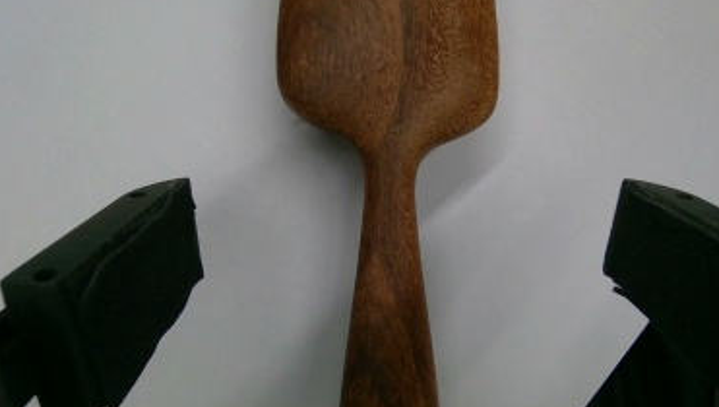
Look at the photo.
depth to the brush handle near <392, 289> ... 5.0 in
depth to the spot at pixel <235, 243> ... 6.2 in
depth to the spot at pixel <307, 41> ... 5.7 in
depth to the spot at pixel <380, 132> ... 5.5 in
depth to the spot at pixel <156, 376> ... 5.6 in
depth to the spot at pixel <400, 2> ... 5.8 in
